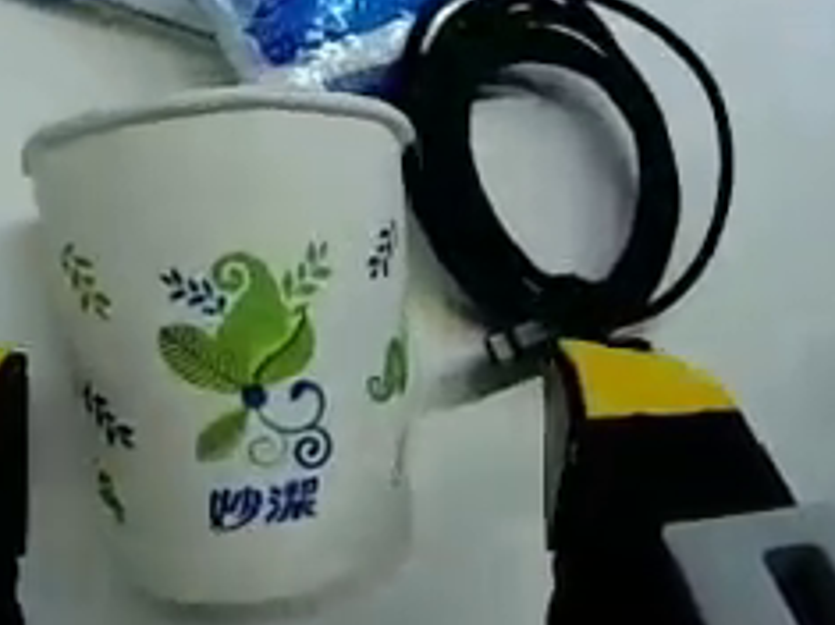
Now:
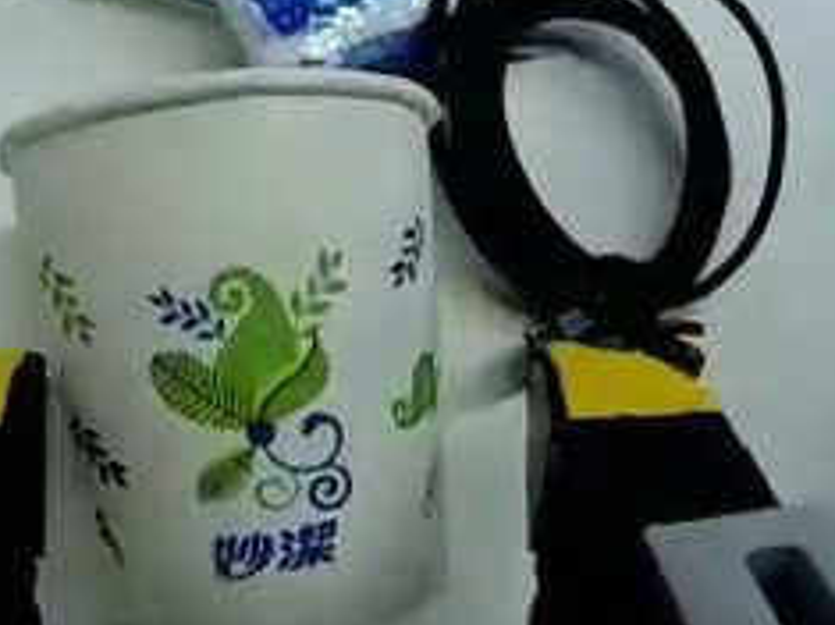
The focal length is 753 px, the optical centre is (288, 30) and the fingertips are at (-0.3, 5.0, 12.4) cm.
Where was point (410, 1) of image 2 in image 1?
[387, 40]
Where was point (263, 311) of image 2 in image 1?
[259, 290]
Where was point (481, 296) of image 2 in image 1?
[443, 307]
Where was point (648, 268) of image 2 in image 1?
[601, 288]
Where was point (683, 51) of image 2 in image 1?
[639, 95]
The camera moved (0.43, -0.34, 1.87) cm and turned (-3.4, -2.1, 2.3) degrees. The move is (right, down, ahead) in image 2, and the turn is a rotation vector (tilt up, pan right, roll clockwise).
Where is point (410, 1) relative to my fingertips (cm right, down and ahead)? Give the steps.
In image 1: (387, 40)
Lens distortion: small
Without the rotation = (387, 40) rotated by (3.4, 2.1, -2.3) degrees = (415, -9)
Shift in y = -9 − 1 = -10 px
Pixels from centre = -9 − 30 = -39 px
Depth = (focal length × move down − pixels from centre × move ahead) / shift = (753 × (-0.34) − (-39) × 1.87) / (-10) = (-256.02 − (-72.93)) / (-10) = -183.09 / (-10) = 18.3 cm
Right of the camera = (x − centre x) × depth / focal length = (410 − 288) × 18.3 / 753 = 3.0 cm
Down from the camera = (y − centre y) × depth / focal length = (1 − 30) × 18.3 / 753 = -0.7 cm
From the fingertips = (right, down, depth) − fingertips = (3.0, -0.7, 18.3) − (-0.3, 5.0, 12.4) = (3.3, -5.7, 5.9) cm
Would closing now pinch that exact spot? no
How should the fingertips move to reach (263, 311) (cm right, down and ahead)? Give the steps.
In image 1: (259, 290)
Lens distortion: small
Without the rotation = (259, 290) rotated by (3.4, 2.1, -2.3) degrees = (296, 241)
Shift in y = 241 − 311 = -70 px
Pixels from centre = 241 − 30 = 211 px
Depth = (focal length × move down − pixels from centre × move ahead) / shift = (753 × (-0.34) − 211 × 1.87) / (-70) = (-256.02 − 394.57) / (-70) = -650.59 / (-70) = 9.3 cm
Right of the camera = (x − centre x) × depth / focal length = (263 − 288) × 9.3 / 753 = -0.3 cm
Down from the camera = (y − centre y) × depth / focal length = (311 − 30) × 9.3 / 753 = 3.5 cm
From the fingertips = (right, down, depth) − fingertips = (-0.3, 3.5, 9.3) − (-0.3, 5.0, 12.4) = (0.0, -1.5, -3.1) cm
Would closing now pinch that exact spot? maybe
